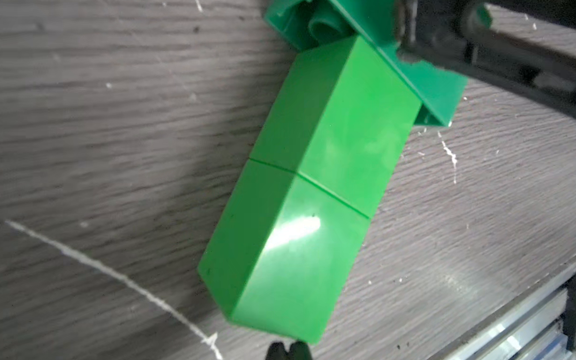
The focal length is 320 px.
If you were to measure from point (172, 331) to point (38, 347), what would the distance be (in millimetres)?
35

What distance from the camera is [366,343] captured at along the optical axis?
154 millimetres

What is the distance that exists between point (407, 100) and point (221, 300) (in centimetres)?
7.6

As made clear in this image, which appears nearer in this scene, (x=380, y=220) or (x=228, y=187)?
(x=228, y=187)

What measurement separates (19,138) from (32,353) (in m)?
0.054

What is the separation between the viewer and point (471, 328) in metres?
0.205

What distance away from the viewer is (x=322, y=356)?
140mm

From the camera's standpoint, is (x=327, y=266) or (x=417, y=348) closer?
(x=327, y=266)

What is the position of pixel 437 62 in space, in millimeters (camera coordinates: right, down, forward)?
(36, -26, 76)

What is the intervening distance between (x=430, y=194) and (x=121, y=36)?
5.67 inches

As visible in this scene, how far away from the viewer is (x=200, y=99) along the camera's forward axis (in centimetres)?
9.4

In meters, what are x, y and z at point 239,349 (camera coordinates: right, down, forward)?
(-0.018, 0.059, 0.117)

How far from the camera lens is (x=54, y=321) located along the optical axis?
0.085m

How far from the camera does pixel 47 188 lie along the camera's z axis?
0.258 feet

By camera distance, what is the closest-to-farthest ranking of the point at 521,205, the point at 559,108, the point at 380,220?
the point at 559,108
the point at 380,220
the point at 521,205

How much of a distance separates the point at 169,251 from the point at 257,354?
55 millimetres

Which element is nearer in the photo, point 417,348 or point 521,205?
point 417,348

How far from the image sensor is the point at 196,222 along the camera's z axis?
10.0 cm

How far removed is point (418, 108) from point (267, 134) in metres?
0.047

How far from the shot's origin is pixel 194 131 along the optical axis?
0.311 ft

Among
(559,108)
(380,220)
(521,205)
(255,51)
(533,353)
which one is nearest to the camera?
(559,108)

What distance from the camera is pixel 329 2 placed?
0.256 feet

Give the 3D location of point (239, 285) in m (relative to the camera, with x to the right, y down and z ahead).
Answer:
(-0.012, 0.025, 0.079)
